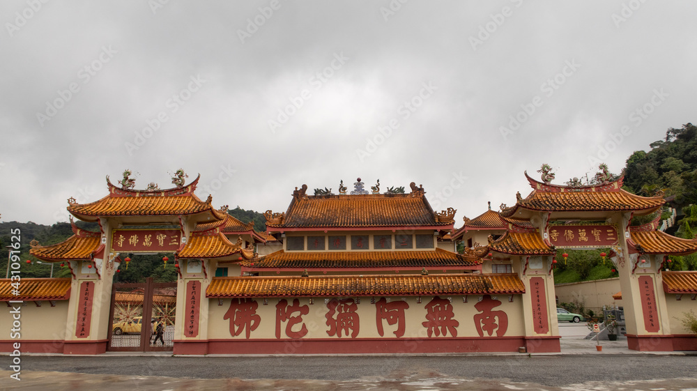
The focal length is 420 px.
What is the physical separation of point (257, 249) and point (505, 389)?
22812 mm

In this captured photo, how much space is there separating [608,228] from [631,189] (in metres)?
48.0

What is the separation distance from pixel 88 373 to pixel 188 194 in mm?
7407

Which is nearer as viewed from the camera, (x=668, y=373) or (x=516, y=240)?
(x=668, y=373)

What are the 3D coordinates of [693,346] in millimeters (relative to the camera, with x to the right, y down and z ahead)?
(12821, 5615, 15703)

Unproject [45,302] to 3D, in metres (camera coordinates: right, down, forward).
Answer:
(-11.71, 4.12, 16.36)

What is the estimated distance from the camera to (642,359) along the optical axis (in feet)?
46.3

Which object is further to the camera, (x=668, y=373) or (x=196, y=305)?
(x=196, y=305)

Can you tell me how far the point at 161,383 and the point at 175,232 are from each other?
24.2ft

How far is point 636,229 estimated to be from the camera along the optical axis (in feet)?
55.7

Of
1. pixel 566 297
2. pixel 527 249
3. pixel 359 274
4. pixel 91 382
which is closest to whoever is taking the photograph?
pixel 91 382

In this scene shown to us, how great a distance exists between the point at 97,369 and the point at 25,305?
19.8ft

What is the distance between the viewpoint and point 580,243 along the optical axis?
16.5m

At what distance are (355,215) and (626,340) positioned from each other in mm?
15080

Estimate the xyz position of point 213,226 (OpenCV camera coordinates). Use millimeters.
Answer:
(-5455, 1269, 17109)

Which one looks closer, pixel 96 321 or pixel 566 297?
pixel 96 321

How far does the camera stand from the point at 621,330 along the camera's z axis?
21.8 meters

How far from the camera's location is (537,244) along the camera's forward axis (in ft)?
53.2

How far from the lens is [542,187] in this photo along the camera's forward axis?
17.3 meters

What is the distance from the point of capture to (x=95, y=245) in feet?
55.1

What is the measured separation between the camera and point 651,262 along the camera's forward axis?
53.4 ft

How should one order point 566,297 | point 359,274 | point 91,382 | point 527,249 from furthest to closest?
point 566,297
point 359,274
point 527,249
point 91,382

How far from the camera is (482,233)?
31203 mm
